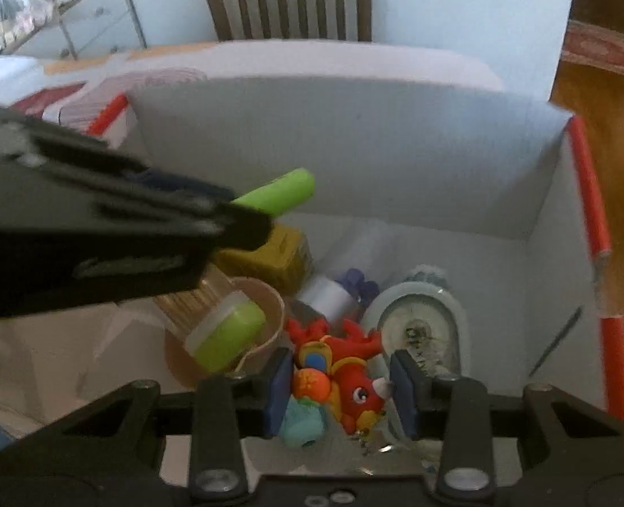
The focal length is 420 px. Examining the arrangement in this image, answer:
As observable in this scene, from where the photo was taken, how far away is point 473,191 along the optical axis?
24.5cm

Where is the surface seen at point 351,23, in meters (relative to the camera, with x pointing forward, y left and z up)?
(1.024, -0.097, 0.625)

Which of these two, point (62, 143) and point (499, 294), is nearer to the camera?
point (62, 143)

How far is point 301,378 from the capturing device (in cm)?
12.9

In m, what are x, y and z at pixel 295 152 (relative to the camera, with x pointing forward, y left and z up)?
(0.260, 0.011, 0.063)

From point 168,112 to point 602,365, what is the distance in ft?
0.891

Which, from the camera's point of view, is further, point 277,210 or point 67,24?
point 67,24

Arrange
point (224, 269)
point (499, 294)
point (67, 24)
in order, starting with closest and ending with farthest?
point (499, 294)
point (224, 269)
point (67, 24)

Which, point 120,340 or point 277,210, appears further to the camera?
point 120,340

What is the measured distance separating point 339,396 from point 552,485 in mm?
87

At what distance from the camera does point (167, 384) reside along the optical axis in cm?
23.5

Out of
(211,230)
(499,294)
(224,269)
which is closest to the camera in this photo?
(211,230)

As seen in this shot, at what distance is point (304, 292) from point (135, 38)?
4.323 ft

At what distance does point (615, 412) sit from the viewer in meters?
0.101

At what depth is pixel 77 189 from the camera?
87mm

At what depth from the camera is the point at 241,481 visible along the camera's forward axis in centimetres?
5.7

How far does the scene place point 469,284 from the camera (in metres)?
0.249

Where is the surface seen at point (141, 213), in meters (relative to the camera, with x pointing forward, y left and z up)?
(0.094, 0.041, 0.009)

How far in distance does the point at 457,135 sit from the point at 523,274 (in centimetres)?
10.0

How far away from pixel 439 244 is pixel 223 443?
228mm

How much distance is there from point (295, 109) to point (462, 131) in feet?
0.314

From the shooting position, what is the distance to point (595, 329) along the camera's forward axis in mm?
125

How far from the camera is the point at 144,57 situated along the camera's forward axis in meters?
0.524
